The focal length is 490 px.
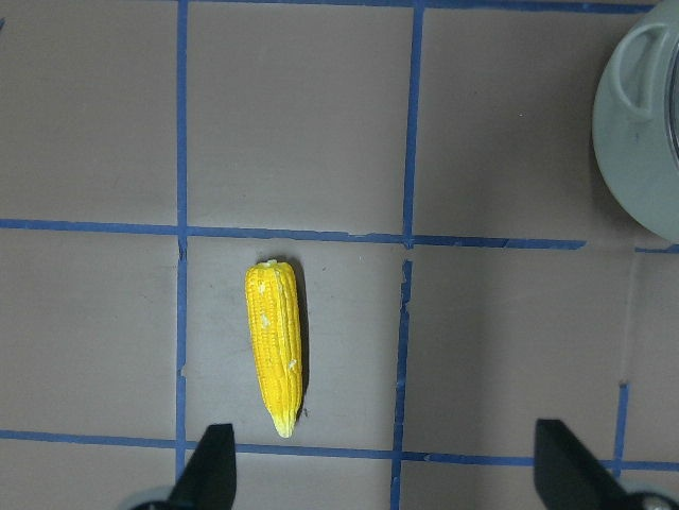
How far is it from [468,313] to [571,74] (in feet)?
0.869

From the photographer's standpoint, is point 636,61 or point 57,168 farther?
point 57,168

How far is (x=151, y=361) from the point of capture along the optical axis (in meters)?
0.541

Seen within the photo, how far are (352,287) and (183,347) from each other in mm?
198

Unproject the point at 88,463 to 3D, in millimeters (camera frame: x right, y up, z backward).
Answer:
(-287, -234, -555)

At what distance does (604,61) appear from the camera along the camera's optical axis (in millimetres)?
495

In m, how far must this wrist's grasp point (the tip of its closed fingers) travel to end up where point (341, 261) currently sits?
0.368

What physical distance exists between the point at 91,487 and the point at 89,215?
308 mm

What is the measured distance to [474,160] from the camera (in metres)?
0.509

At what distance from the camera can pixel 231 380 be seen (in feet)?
1.777

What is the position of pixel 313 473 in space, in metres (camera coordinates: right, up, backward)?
(-0.032, -0.241, -0.549)

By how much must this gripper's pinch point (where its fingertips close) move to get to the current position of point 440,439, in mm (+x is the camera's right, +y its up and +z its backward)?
(96, -143, -380)

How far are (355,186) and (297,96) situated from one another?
110 mm

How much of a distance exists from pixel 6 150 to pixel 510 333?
571mm

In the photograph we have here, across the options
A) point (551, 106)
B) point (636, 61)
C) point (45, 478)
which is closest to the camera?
point (636, 61)

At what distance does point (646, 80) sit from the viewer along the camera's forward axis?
38.7 centimetres

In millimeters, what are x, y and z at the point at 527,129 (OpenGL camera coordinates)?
(190, 131, -504)

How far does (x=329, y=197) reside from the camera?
517mm

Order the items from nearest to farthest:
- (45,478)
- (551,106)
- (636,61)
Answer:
(636,61)
(551,106)
(45,478)

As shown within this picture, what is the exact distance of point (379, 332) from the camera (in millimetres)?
531

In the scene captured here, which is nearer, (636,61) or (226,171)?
(636,61)

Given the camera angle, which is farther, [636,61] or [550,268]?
[550,268]

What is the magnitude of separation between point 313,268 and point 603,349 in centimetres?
32.1

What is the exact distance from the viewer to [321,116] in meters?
0.509

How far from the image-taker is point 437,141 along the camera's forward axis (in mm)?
508

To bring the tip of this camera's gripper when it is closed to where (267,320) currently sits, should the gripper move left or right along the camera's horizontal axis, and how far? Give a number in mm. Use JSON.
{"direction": "left", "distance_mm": 86}

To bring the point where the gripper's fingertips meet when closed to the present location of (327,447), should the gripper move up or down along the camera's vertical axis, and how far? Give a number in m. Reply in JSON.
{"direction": "down", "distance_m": 0.154}
